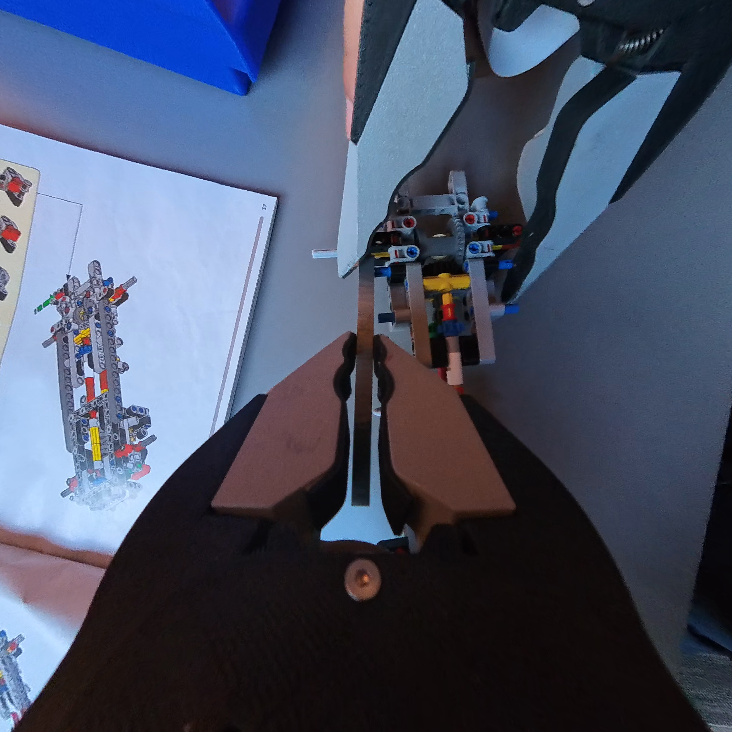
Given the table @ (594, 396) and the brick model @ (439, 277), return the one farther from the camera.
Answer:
The table.
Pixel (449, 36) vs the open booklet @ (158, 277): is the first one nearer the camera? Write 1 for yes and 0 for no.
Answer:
1
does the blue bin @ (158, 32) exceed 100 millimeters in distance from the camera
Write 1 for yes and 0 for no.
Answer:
1
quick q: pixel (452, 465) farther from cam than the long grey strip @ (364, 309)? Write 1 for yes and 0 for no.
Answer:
0
